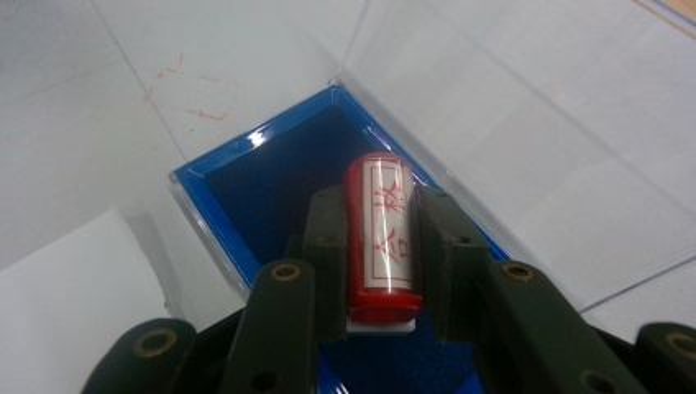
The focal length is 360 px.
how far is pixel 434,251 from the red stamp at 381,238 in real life 1.4 cm
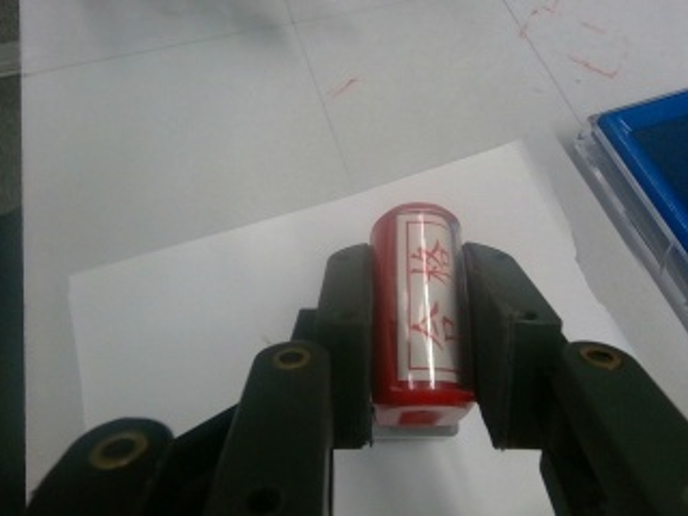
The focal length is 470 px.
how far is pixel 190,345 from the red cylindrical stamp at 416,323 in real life 7.8 cm
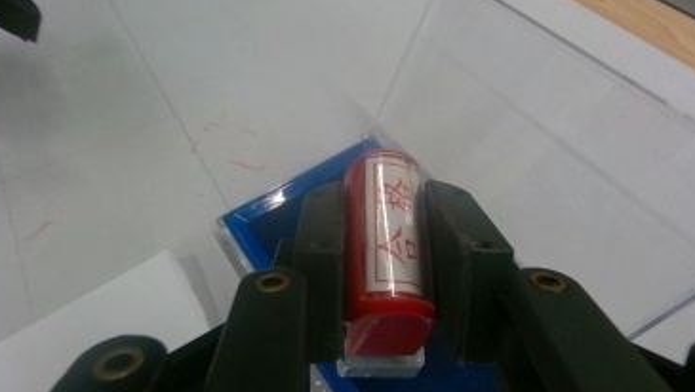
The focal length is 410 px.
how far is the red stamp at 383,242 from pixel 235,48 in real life 22.8 cm
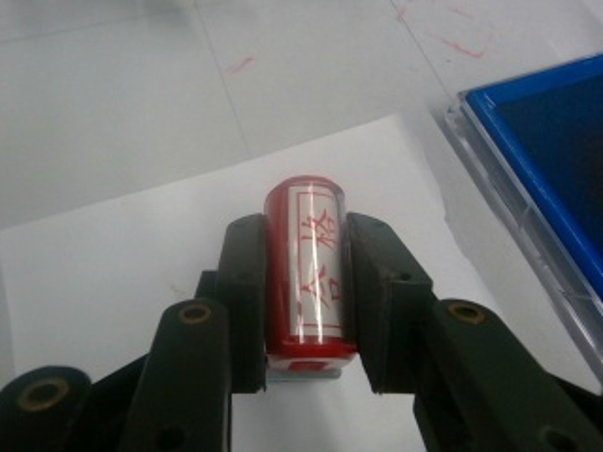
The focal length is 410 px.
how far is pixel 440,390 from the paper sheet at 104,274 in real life 10.9 cm
